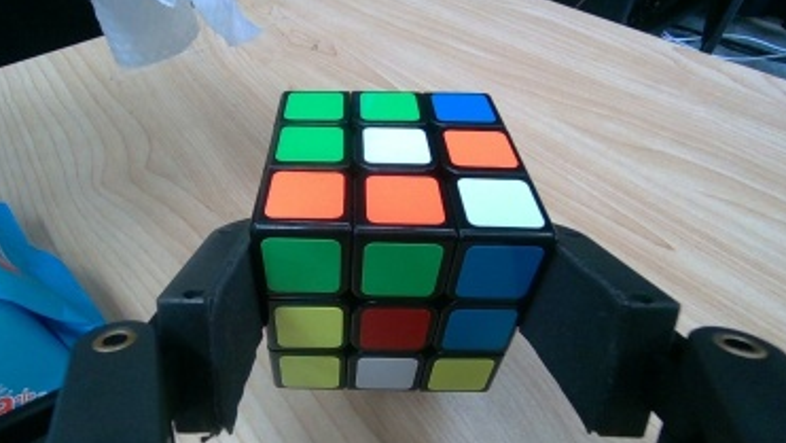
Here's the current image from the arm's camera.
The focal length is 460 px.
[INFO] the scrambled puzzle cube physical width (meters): 0.05
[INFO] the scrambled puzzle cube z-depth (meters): 0.07
